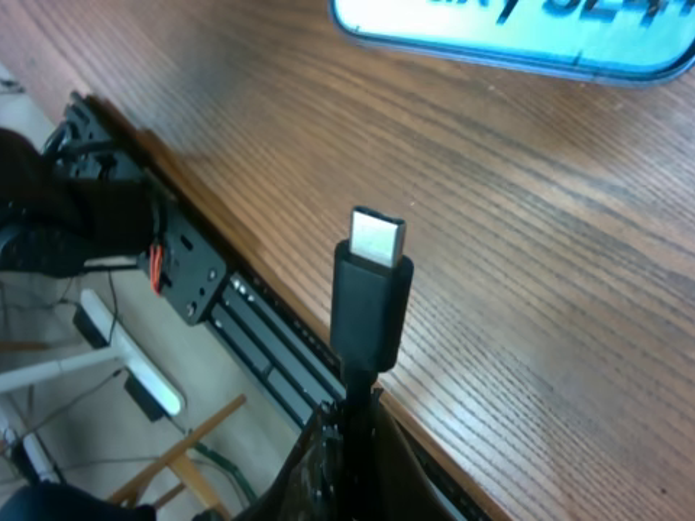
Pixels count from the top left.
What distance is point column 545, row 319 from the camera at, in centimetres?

about 27.0 centimetres

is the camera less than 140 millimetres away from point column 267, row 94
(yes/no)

no

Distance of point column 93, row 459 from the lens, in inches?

about 81.0 inches

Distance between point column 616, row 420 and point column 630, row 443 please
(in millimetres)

about 14 millimetres

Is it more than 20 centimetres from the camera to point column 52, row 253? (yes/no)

yes

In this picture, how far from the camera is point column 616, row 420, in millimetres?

about 257 millimetres

